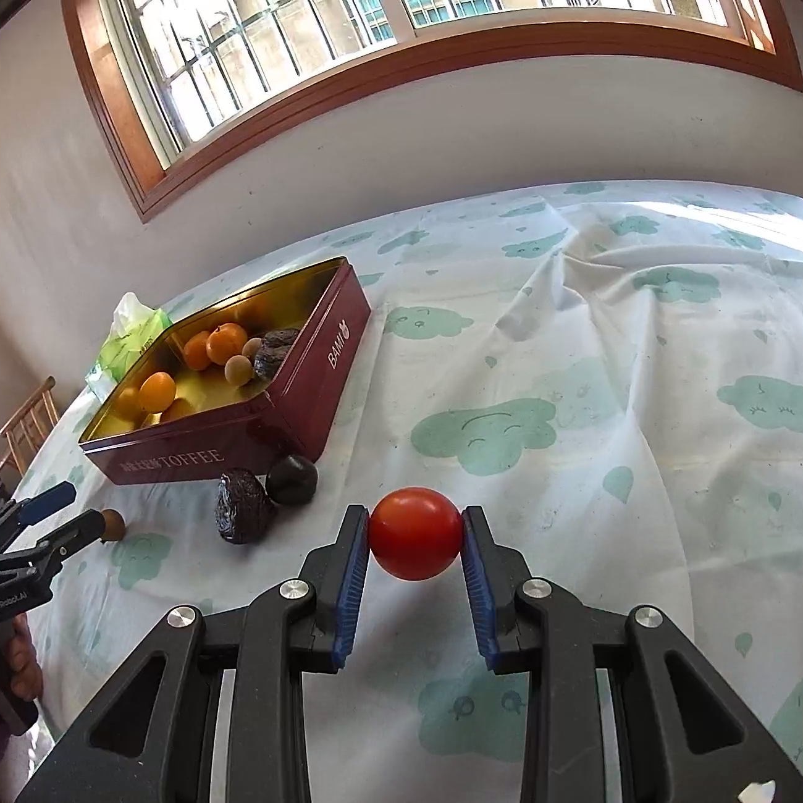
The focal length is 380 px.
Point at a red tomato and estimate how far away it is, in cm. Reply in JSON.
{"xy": [414, 528], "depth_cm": 10.8}
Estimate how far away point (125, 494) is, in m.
0.239
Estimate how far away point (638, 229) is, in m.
0.291
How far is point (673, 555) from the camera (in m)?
0.095
